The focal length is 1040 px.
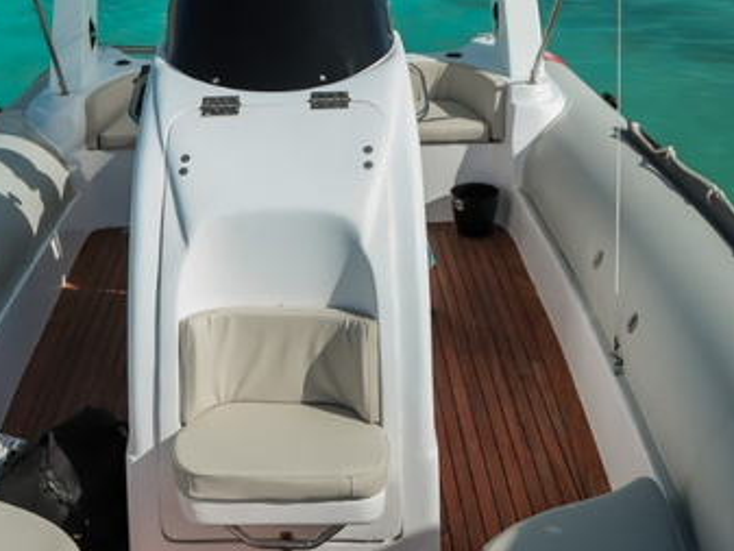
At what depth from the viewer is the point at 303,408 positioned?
8.30 ft

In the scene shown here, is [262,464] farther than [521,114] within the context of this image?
No

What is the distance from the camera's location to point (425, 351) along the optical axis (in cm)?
250

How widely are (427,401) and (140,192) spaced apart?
846 millimetres

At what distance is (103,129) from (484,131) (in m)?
1.58

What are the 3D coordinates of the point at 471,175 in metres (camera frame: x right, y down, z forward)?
(0.43, -0.42, 4.47)

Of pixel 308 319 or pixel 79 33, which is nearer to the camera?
pixel 308 319

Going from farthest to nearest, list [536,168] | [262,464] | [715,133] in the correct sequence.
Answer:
[715,133]
[536,168]
[262,464]

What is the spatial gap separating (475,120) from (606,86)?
4984 millimetres

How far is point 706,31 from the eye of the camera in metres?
10.4

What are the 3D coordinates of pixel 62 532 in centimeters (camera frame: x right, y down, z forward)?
(-67, 56, 226)

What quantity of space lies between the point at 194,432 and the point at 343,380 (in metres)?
0.38

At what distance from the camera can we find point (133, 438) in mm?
2428

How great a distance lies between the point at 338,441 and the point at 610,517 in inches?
23.8

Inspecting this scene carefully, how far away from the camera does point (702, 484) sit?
2445 mm

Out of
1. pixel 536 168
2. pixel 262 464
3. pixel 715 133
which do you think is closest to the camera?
pixel 262 464

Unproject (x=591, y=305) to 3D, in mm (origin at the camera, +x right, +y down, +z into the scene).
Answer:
(684, 89, 3408)

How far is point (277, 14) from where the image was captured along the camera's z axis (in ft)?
9.03

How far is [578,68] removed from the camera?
9.71 m

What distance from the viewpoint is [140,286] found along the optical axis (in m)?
2.44

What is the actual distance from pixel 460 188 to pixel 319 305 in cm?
194

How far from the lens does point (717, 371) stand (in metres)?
2.56

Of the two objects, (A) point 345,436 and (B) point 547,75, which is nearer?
(A) point 345,436
